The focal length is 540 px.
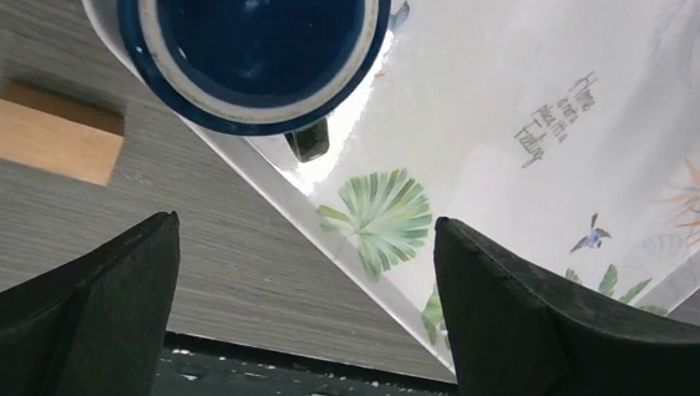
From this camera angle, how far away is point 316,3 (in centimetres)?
15.6

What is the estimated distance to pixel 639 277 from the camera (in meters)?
0.42

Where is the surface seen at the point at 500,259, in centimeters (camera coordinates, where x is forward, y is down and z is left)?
(11.5, 1.3, -3.1)

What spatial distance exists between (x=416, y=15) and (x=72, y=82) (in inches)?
6.33

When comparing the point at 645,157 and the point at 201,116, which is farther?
the point at 645,157

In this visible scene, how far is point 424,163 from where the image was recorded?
299 mm

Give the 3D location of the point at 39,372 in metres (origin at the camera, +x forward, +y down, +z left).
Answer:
(0.074, 0.025, 0.044)

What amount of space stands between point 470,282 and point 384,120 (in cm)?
17.0

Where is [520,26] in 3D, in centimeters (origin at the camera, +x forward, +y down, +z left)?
(28.0, -8.9, -8.8)

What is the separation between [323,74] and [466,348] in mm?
90

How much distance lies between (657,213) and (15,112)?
398 millimetres

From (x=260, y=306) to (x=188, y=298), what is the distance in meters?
0.04

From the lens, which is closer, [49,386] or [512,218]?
[49,386]

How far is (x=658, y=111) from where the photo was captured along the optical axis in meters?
0.34

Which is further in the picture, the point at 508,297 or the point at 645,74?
the point at 645,74

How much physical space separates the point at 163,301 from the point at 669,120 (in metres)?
0.34

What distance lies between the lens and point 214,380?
1.077ft

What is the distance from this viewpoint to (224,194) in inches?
10.76

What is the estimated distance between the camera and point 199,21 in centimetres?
14.7

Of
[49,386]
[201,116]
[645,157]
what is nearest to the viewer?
[49,386]

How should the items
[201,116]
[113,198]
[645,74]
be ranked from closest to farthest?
[201,116] < [113,198] < [645,74]

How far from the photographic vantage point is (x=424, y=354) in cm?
38.4

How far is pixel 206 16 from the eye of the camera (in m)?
0.15
